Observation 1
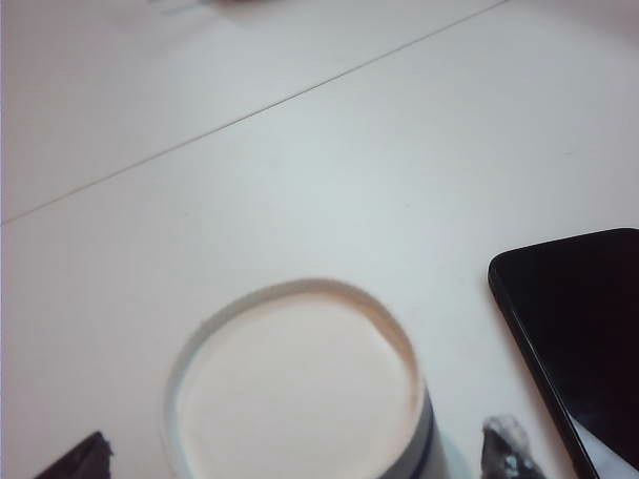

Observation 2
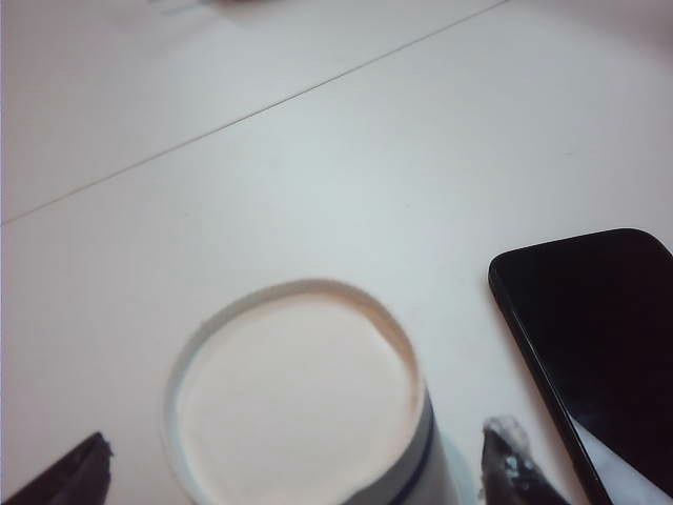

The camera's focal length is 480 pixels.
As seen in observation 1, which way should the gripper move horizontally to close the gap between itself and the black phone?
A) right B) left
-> A)
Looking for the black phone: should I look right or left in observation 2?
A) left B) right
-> B)
